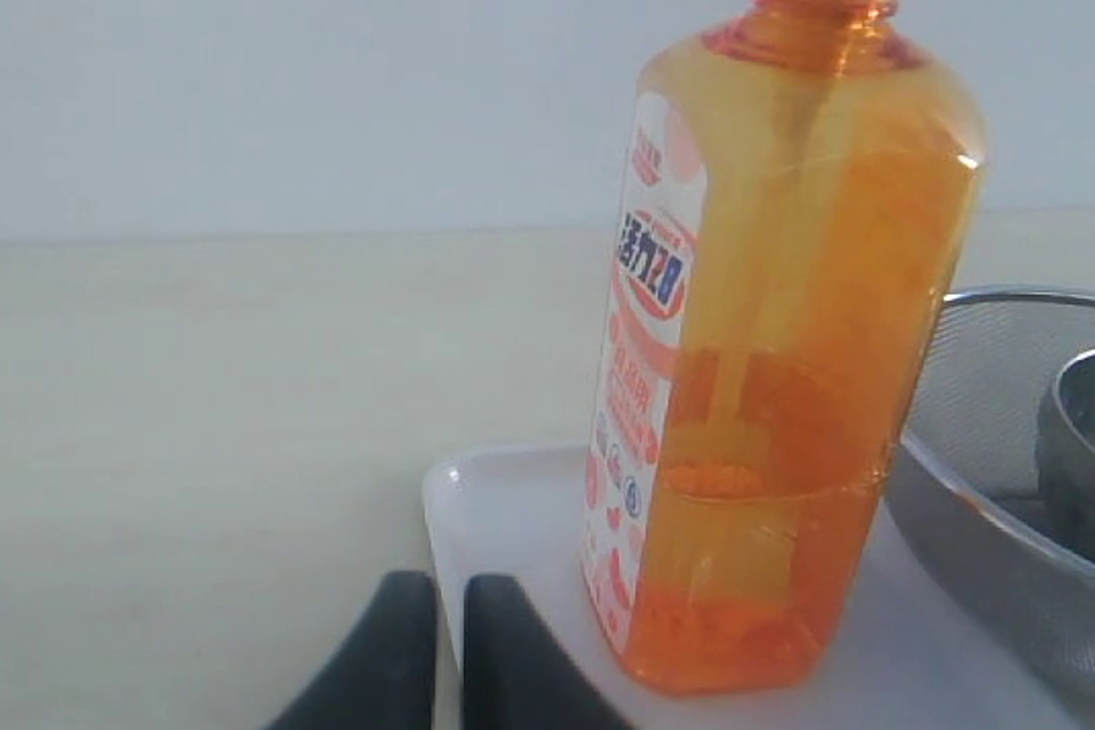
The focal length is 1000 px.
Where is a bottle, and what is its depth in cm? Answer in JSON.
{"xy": [807, 150], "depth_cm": 24.9}
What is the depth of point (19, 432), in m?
0.482
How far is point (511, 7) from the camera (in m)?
0.613
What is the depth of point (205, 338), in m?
0.563
